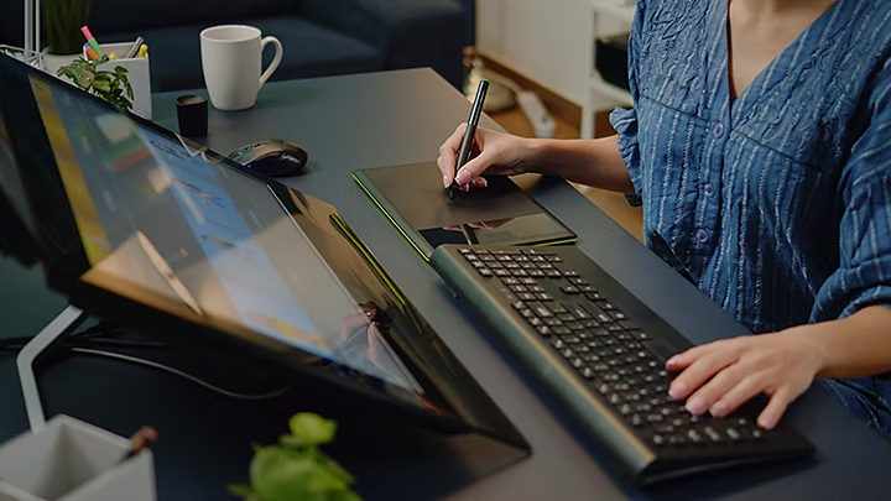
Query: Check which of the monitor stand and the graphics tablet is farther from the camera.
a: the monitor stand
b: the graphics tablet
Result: b
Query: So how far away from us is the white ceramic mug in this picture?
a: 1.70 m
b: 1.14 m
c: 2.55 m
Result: a
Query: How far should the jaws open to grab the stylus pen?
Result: 0.01 m
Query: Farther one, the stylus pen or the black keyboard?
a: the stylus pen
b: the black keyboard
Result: a
